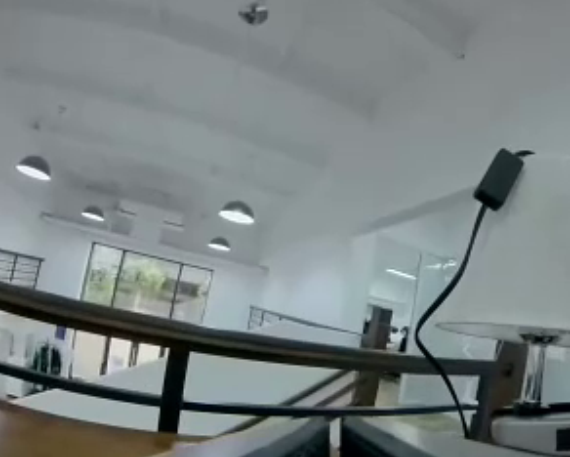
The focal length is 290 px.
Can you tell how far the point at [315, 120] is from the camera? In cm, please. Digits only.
390.6
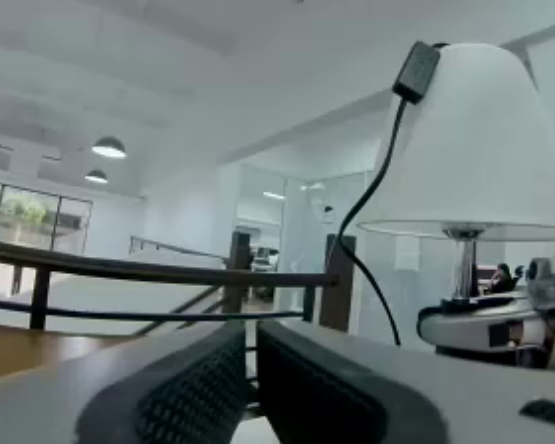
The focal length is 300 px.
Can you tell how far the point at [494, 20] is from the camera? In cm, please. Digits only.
112.6
